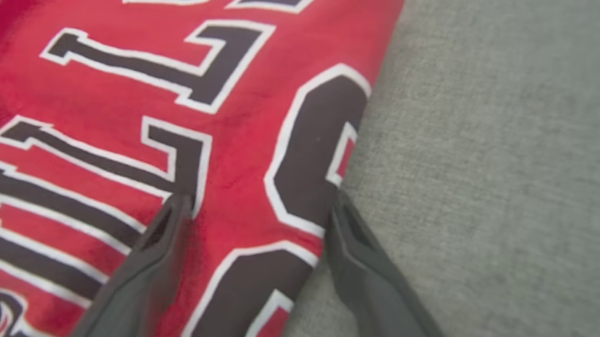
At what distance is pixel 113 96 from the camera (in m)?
0.095

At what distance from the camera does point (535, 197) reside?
85mm

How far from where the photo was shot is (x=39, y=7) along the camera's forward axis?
0.359 ft

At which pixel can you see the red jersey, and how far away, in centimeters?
(79, 83), 9.7 centimeters

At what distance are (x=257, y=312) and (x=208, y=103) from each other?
53 millimetres

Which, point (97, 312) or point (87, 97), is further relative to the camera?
point (87, 97)

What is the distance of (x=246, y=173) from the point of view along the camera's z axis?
8.9cm

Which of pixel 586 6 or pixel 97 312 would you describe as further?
pixel 586 6

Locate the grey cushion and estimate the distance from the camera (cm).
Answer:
(549,97), 9.5 cm

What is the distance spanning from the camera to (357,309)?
0.258ft

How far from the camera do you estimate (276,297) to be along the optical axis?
3.26 inches

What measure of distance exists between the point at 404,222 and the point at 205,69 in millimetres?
63

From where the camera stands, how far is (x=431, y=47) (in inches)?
4.33

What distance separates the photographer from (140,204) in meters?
0.092

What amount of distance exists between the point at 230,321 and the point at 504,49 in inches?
3.97

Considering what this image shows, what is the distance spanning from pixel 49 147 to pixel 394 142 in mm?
97

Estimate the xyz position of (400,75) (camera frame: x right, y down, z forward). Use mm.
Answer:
(28, -27, 108)

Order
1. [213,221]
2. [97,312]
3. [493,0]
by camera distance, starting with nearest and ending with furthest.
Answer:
[97,312]
[213,221]
[493,0]

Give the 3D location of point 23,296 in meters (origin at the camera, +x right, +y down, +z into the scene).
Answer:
(-0.069, 0.032, 0.080)
